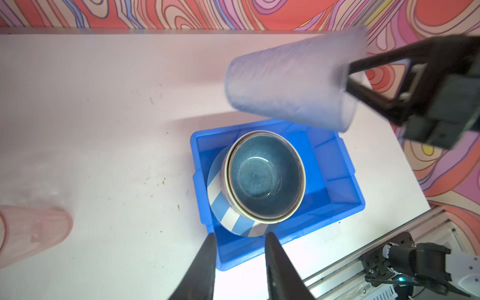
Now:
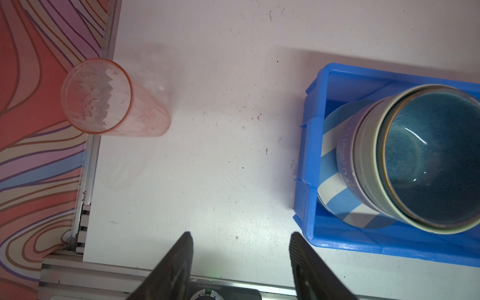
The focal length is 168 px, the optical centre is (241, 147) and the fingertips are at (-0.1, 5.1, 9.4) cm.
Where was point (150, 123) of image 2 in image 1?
[44, 236]
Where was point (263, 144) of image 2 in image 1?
[174, 202]
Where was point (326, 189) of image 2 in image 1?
[229, 219]
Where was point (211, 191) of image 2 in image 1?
[135, 269]
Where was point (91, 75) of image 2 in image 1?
out of view
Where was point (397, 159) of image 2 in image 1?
[259, 178]
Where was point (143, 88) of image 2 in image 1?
[23, 210]
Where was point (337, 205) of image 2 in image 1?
[240, 228]
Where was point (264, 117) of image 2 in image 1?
[168, 180]
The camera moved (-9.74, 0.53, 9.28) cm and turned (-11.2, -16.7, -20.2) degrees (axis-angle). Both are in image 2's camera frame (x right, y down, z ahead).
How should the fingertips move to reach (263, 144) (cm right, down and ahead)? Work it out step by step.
Match in image 1: (174, 202)
Lens distortion: small
With the camera's turn undone = (174, 202) rotated by (11.2, 16.7, 20.2) degrees = (219, 150)
Shift in x = 219 − 263 = -44 px
Pixels from centre = 219 − 241 = -22 px
Depth = (focal length × move right − pixels from centre × move ahead) / shift = (168 × (-9.74) − (-22) × 9.28) / (-44) = (-1636.32 − (-204.16)) / (-44) = -1432.16 / (-44) = 32.5 cm
Right of the camera = (x − centre x) × depth / focal length = (263 − 241) × 32.5 / 168 = 4.3 cm
Down from the camera = (y − centre y) × depth / focal length = (144 − 147) × 32.5 / 168 = -0.6 cm
Offset = (right, down, depth) − fingertips = (4.3, -0.6, 32.5) − (-0.1, 5.1, 9.4) = (4.4, -5.7, 23.1) cm
Between the fingers? no
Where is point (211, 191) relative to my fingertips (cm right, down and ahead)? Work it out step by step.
Match in image 1: (135, 269)
Lens distortion: small
With the camera's turn undone = (135, 269) rotated by (11.2, 16.7, 20.2) degrees = (178, 187)
Shift in x = 178 − 211 = -33 px
Pixels from centre = 178 − 241 = -63 px
Depth = (focal length × move right − pixels from centre × move ahead) / shift = (168 × (-9.74) − (-63) × 9.28) / (-33) = (-1636.32 − (-584.64)) / (-33) = -1051.68 / (-33) = 31.9 cm
Right of the camera ≈ -5.7 cm
Down from the camera ≈ 7.9 cm
Offset = (right, down, depth) − fingertips = (-5.7, 7.9, 31.9) − (-0.1, 5.1, 9.4) = (-5.6, 2.8, 22.5) cm
Between the fingers? no
